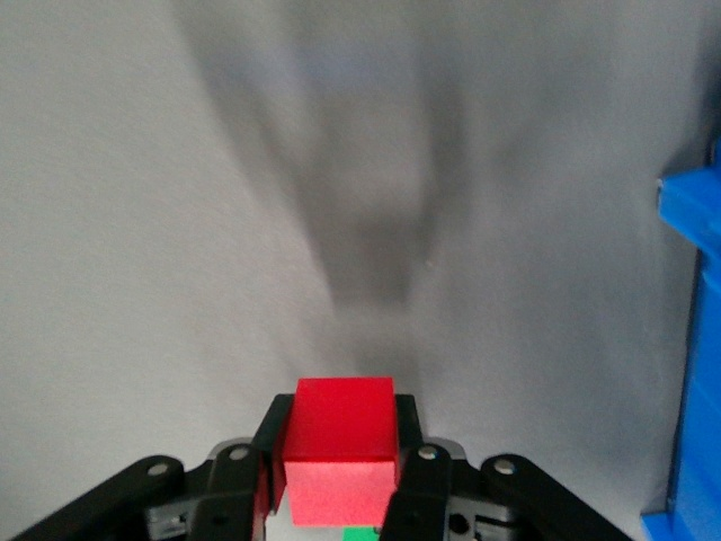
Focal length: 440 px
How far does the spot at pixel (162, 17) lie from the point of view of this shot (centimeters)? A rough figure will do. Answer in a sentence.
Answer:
From the lens, the spot at pixel (162, 17) is about 14 cm away.
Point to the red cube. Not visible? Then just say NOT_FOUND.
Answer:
(339, 449)
